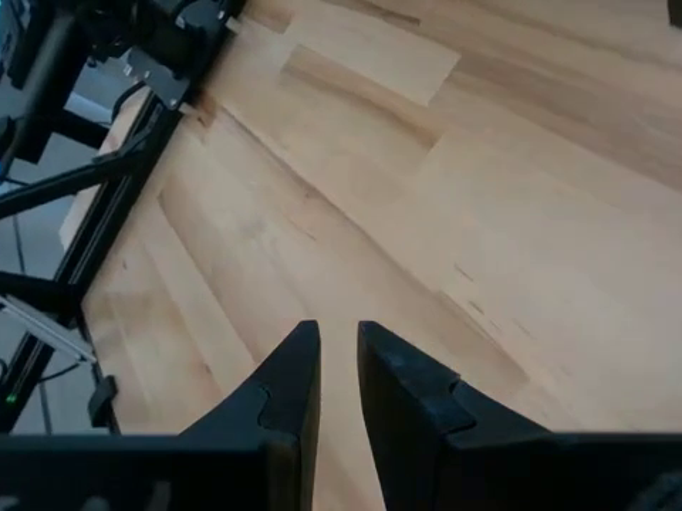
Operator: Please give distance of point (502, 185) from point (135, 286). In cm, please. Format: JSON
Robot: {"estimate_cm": 41.4}
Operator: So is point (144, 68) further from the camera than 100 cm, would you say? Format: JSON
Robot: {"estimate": false}
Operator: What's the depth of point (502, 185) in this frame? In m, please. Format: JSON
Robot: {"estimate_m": 0.282}
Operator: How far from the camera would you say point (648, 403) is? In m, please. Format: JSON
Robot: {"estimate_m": 0.217}
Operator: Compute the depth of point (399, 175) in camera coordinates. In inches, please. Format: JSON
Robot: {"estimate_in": 12.9}
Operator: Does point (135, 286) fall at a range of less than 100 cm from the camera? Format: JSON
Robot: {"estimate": true}
